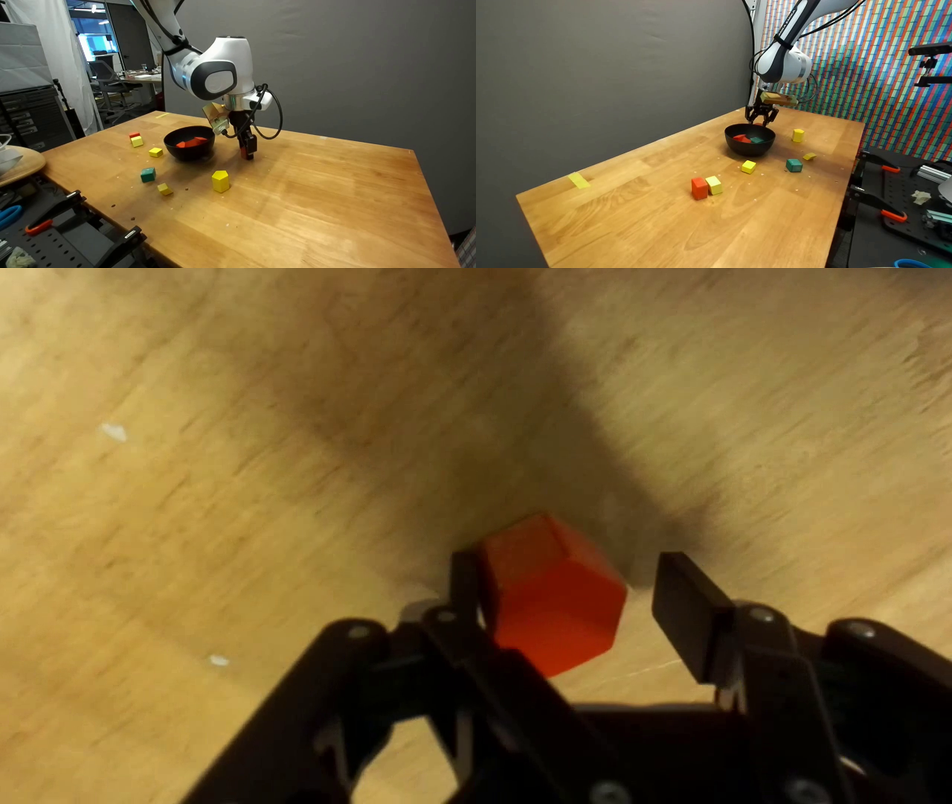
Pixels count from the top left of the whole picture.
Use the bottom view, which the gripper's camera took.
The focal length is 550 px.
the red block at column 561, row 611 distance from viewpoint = 13.8 cm.
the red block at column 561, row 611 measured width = 3.5 cm.
